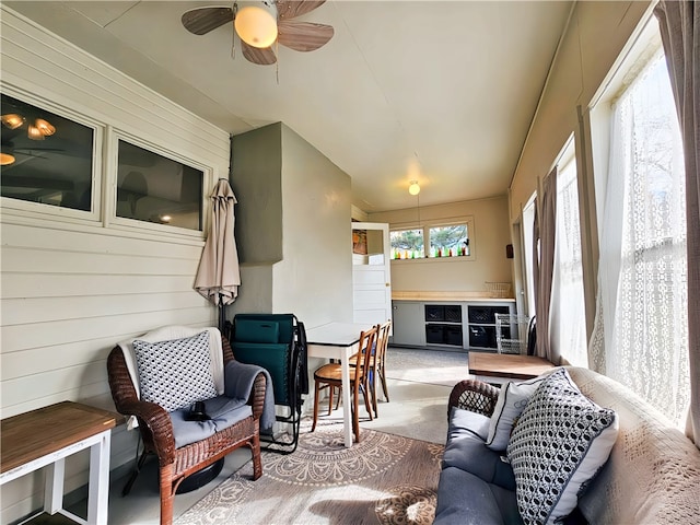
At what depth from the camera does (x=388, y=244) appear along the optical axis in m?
4.91

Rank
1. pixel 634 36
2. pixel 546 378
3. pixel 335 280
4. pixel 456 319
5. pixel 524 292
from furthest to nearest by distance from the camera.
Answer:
pixel 456 319, pixel 524 292, pixel 335 280, pixel 546 378, pixel 634 36

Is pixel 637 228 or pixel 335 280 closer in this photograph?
pixel 637 228

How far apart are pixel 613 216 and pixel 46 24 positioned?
324 cm

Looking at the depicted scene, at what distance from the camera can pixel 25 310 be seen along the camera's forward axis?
1599 mm

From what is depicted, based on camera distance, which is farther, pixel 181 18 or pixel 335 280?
pixel 335 280

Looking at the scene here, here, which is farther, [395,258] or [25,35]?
[395,258]

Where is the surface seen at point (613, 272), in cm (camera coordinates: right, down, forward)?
(125, 5, 139)

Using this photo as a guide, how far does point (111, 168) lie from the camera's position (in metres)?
2.04

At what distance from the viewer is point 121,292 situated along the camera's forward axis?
80.1 inches

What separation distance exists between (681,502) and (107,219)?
9.37 ft

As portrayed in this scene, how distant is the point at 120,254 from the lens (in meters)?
2.04

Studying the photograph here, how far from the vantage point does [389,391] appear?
3406mm

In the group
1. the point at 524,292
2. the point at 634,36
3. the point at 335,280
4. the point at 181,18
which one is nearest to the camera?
the point at 634,36

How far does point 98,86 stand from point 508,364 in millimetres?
3724

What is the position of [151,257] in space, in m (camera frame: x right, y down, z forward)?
(-1.52, -0.04, 2.24)

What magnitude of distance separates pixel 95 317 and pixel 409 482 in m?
2.26

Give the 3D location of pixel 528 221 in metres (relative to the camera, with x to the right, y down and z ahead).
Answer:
(2.27, -0.52, 3.71)

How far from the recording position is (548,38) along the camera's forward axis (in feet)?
6.26

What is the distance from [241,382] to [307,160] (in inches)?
91.3

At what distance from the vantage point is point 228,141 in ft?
9.85

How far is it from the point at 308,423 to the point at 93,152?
2691mm

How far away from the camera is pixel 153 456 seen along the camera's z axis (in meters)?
2.16
